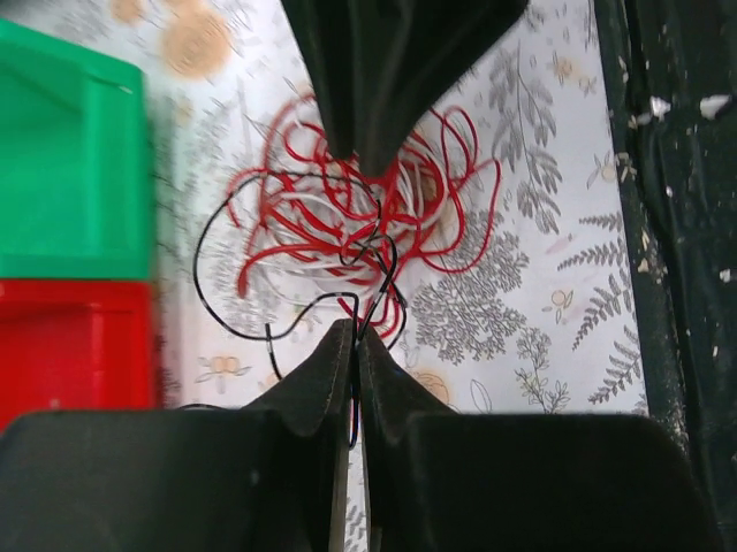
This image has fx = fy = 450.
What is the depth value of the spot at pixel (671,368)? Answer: 237 mm
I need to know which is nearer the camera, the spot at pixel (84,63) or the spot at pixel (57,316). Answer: the spot at pixel (84,63)
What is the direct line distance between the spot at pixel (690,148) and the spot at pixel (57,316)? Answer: 374 mm
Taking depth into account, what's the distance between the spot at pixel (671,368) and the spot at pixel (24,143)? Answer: 405 mm
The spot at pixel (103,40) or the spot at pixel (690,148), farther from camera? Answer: the spot at pixel (103,40)
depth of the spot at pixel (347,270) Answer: 254 mm
